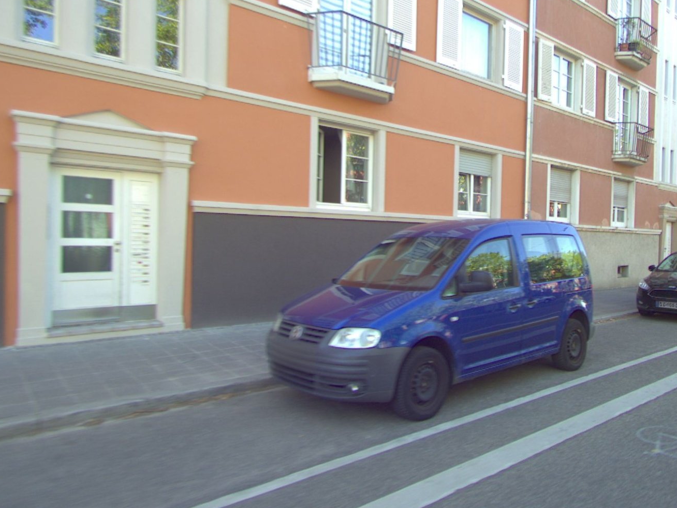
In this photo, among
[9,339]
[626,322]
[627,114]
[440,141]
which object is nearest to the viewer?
[9,339]

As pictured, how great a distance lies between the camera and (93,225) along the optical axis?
23.8 feet

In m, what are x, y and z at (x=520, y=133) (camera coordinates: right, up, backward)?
(4.57, 2.90, -12.46)

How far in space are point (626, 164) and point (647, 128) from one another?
5.80ft

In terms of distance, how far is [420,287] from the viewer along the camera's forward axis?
15.3 feet

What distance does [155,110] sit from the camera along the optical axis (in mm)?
7374

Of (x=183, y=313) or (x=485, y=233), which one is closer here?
(x=485, y=233)

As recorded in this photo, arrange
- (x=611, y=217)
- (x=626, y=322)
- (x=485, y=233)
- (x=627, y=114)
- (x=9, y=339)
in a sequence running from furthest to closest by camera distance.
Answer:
(x=627, y=114) → (x=611, y=217) → (x=626, y=322) → (x=9, y=339) → (x=485, y=233)

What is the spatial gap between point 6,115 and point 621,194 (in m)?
16.4

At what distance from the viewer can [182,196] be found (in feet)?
24.8

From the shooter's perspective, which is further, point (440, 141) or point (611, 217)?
point (611, 217)

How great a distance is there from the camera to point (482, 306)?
4.87 meters

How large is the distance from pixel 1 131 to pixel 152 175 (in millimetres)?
1815

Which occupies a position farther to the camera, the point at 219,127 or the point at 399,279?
the point at 219,127

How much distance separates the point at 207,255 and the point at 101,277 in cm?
142

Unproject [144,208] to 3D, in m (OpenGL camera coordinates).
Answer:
(-2.75, 0.62, -7.56)

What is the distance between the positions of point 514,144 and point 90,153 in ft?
30.8

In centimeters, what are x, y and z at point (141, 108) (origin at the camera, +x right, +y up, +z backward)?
(-270, 193, -726)

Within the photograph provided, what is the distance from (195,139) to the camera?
7.71 meters

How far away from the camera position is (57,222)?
273 inches

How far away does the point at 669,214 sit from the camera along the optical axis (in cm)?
1767

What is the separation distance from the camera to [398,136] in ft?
33.0

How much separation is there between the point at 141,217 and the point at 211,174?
1162 mm
